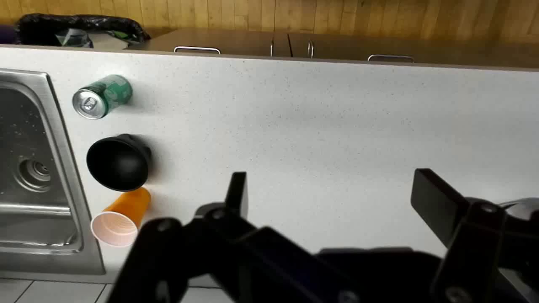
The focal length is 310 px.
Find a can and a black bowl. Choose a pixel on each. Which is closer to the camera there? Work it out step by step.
Can: pixel (102, 96), depth ≈ 52.3 cm
Black bowl: pixel (118, 156), depth ≈ 66.8 cm
Depths: 52.3 < 66.8
Answer: can
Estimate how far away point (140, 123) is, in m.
0.644
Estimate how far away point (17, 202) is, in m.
0.796
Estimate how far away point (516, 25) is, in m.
1.363
